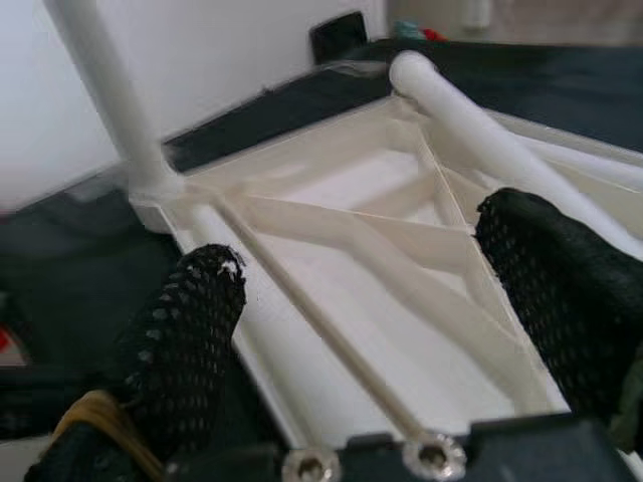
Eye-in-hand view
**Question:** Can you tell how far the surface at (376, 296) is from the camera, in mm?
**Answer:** 267 millimeters

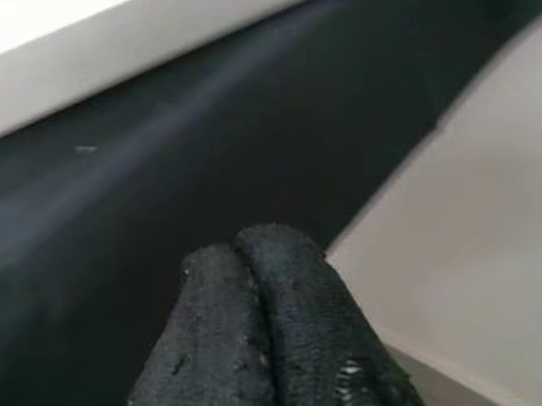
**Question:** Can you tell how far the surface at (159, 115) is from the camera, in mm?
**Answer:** 207 millimeters

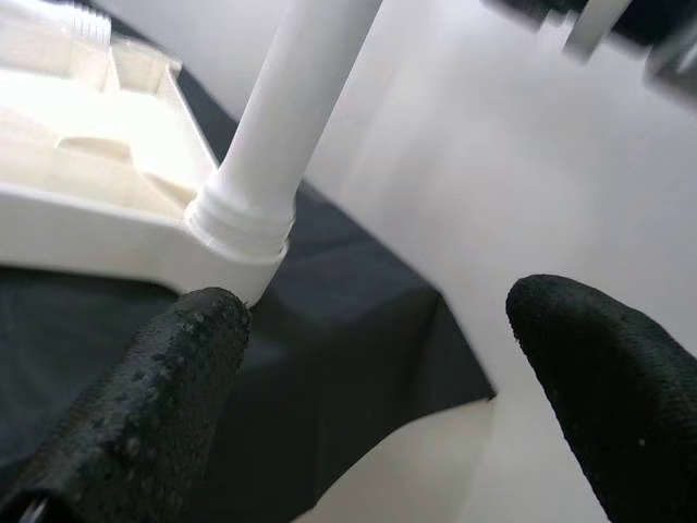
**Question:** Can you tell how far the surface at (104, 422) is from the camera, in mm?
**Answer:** 56 millimeters

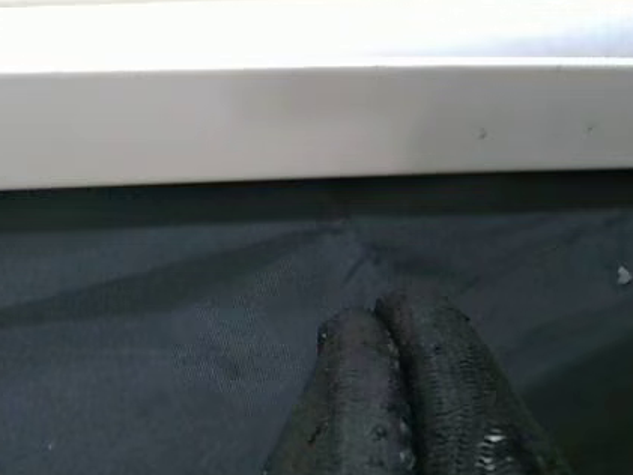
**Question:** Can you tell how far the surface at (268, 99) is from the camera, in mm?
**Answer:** 157 millimeters

